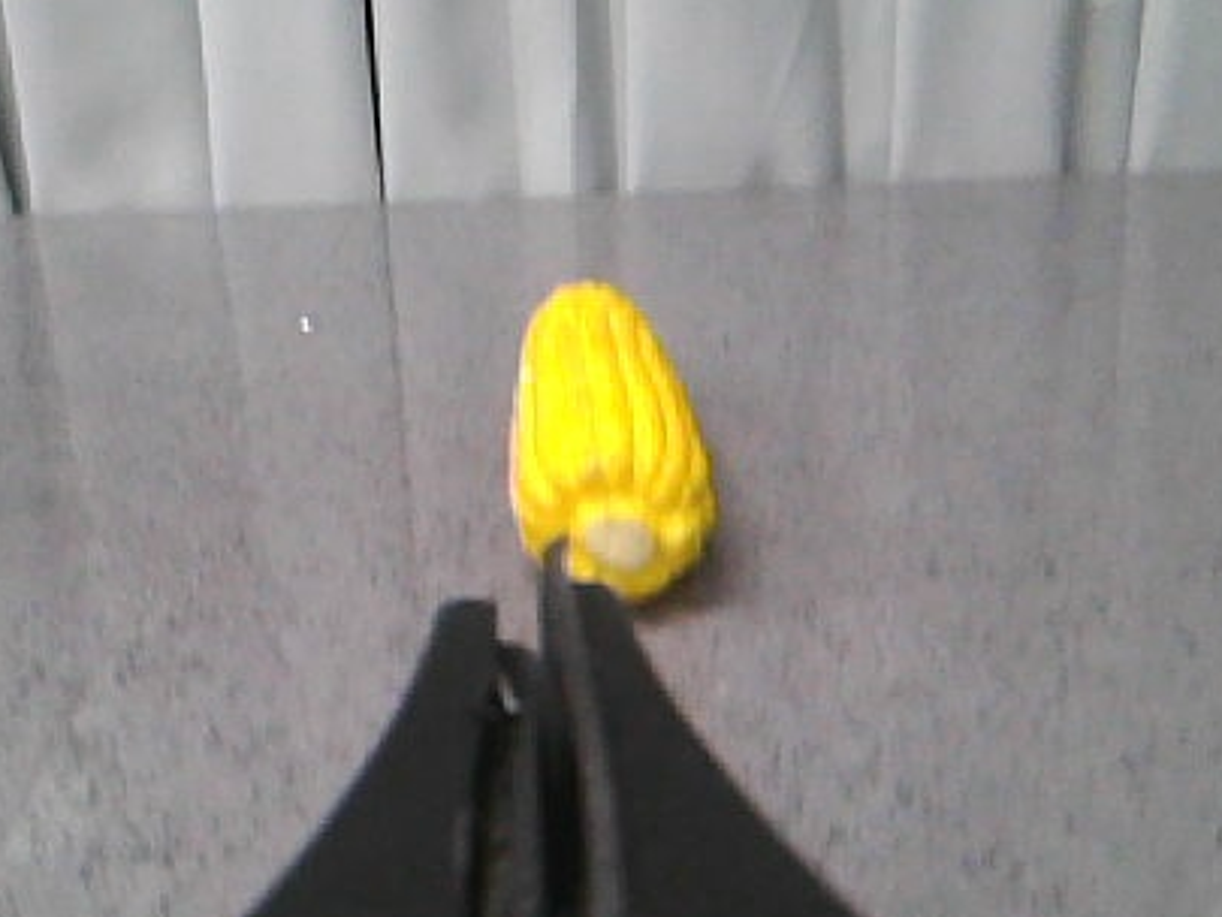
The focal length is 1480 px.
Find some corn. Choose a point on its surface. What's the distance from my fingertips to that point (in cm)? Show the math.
Where the fingertips would meet: at (541, 707), depth: about 11.7 cm
Corn: at (611, 472), depth: about 35.8 cm
Forward = object depth - fingertip depth = 35.8 - 11.7 = 24.1 cm
Right of the fingertips: about 2.3 cm
Down from the fingertips: about 1.0 cm
Distance = sqrt(forward^2 + right^2 + down^2) = sqrt(24.1^2 + 2.3^2 + 1.0^2) = 24.2 cm
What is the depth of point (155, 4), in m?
0.774
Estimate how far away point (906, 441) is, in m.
0.463
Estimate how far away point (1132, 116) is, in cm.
76.7
